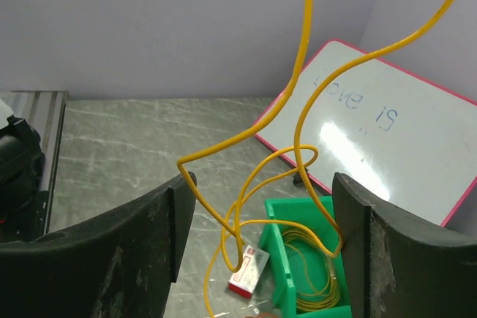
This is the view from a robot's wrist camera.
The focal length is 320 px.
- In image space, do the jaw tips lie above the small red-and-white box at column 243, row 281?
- Yes
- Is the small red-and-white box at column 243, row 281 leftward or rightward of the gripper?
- Left
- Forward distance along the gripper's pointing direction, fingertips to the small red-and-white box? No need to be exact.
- 5 cm
